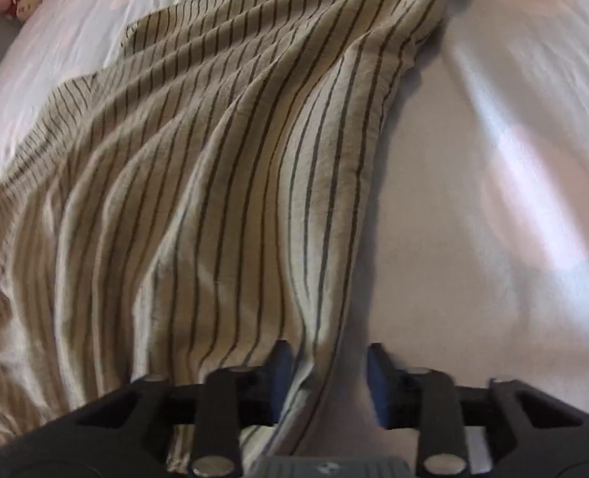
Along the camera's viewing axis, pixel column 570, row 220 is 0.140 metres out.
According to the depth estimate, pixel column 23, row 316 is 0.249 metres from the camera.
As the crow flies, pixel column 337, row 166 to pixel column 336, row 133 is 0.018 metres.
